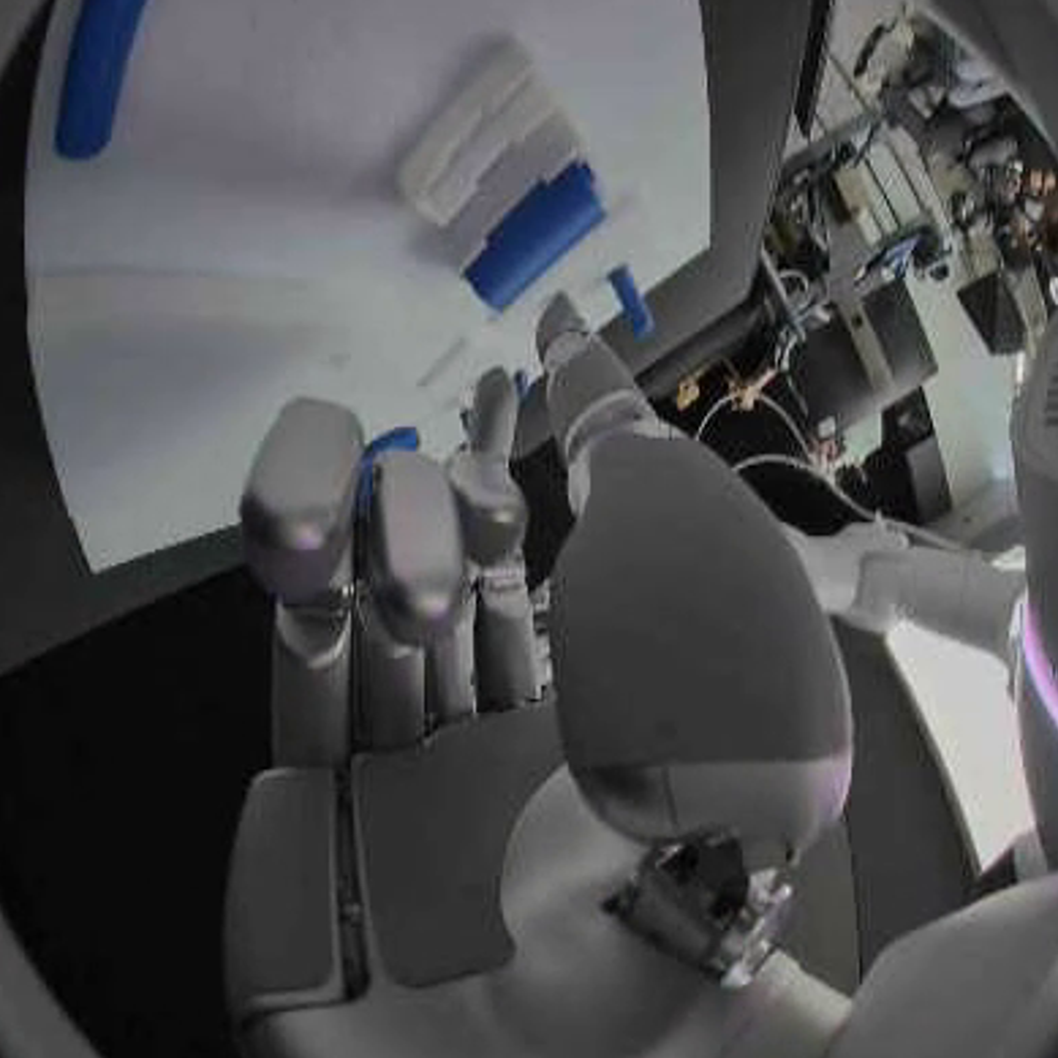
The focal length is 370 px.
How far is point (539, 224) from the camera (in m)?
0.127
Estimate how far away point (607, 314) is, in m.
0.330
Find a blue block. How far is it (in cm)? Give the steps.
Location: (534, 237)
Endpoints: (473, 291), (593, 181)
Apparent size = sqrt((593 - 473)^2 + (291 - 181)^2) = 163 px
Physical size ≈ 6.1 cm
Distance from the camera = focal length * physical size / apparent size = 370 * 6.1 / 163 = 13.8 cm
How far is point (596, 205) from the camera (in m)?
0.123
